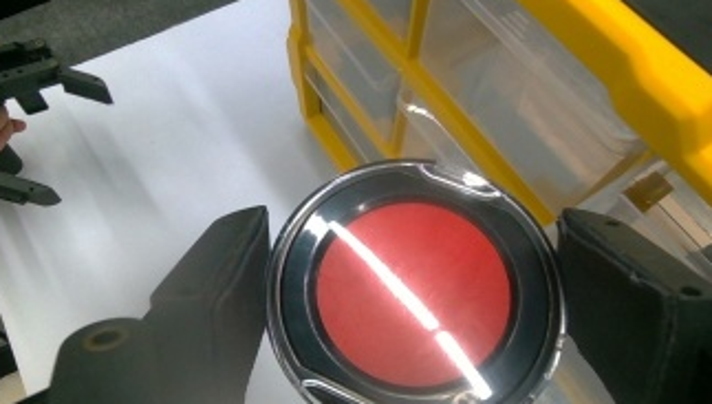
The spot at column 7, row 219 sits 0.445 m from the camera.
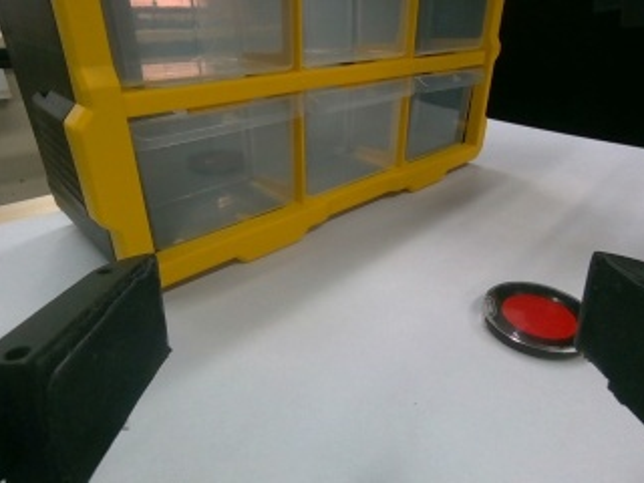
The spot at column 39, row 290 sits 0.273 m from the camera.
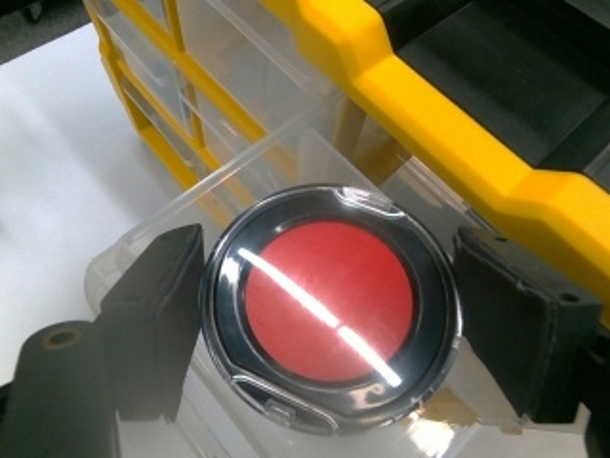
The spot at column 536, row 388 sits 0.073 m from the camera.
